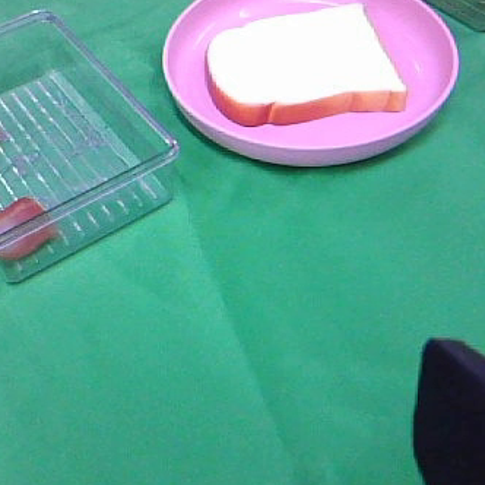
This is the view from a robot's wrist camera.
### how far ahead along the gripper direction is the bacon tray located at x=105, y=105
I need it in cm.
Estimated 41.0 cm.

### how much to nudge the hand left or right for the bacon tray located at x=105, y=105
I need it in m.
Probably 0.055 m to the left.

